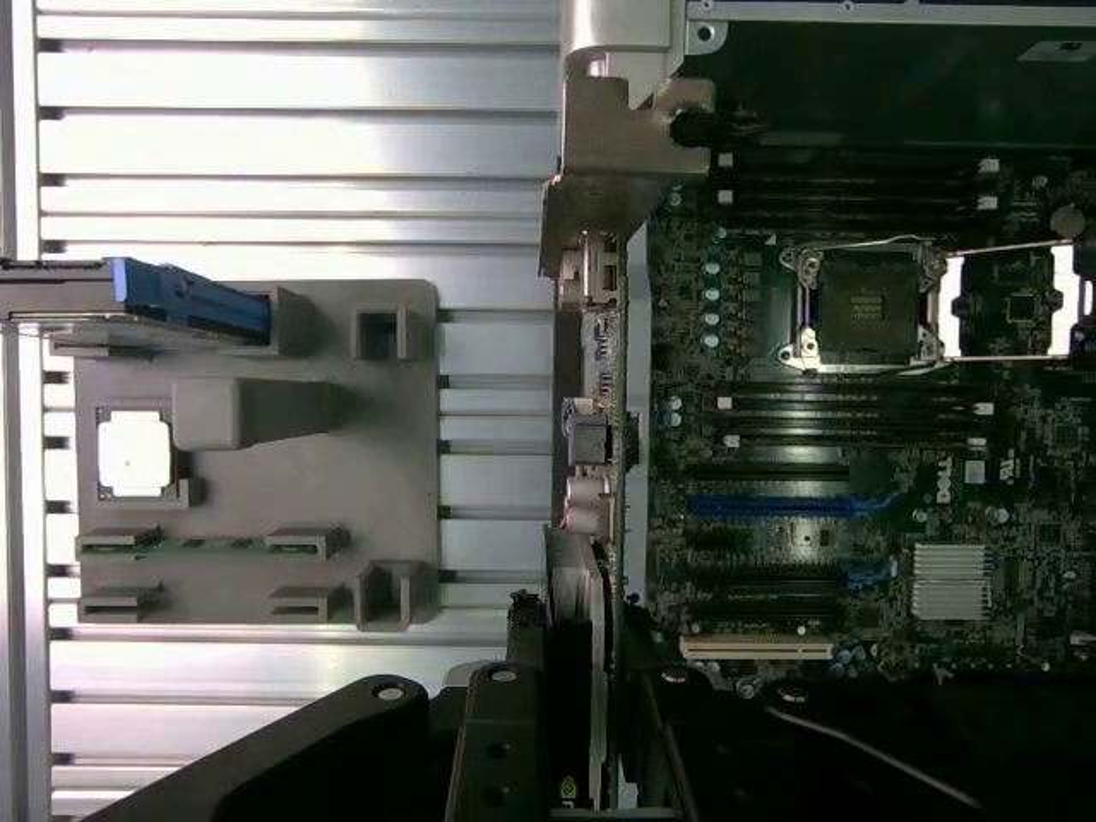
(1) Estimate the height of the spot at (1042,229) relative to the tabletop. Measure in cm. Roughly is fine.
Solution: Its height is 2 cm.
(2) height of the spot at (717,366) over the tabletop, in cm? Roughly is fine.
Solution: Its height is 2 cm.
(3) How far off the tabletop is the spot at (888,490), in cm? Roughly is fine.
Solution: It's 2 cm up.
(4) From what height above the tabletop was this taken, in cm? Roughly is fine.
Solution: It's 41 cm up.
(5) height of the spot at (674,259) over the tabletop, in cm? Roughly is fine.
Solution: Its height is 2 cm.
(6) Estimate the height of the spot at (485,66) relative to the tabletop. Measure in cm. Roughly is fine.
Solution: It's 0 cm up.
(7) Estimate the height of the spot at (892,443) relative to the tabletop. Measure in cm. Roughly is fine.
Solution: It's 2 cm up.
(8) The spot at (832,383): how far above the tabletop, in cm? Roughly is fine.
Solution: It's 2 cm up.
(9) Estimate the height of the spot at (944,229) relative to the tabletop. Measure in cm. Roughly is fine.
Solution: Its height is 2 cm.
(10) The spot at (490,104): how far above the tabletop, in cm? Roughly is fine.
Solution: Its height is 0 cm.
